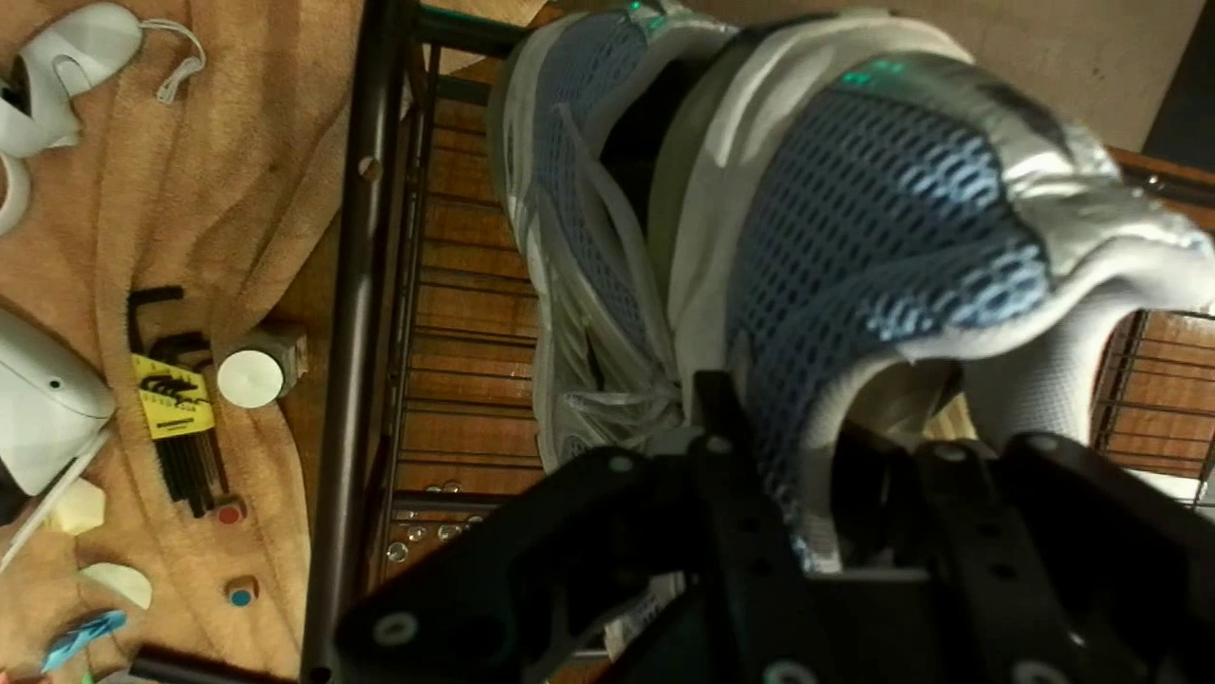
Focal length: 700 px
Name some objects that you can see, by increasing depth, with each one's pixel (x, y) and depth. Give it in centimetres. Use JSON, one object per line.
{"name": "black rod", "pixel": [370, 167], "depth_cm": 19.9}
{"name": "black wire rack", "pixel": [399, 87], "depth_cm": 20.0}
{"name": "black rod", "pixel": [1169, 186], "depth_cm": 38.3}
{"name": "black rod", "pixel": [449, 87], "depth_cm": 45.4}
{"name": "white plastic device", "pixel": [53, 405], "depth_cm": 48.3}
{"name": "white VR controller", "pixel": [86, 47], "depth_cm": 48.5}
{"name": "small bottle with white cap", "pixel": [268, 362], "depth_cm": 49.5}
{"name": "orange towel", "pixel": [221, 193], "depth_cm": 54.2}
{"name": "black rod", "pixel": [1136, 327], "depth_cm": 79.2}

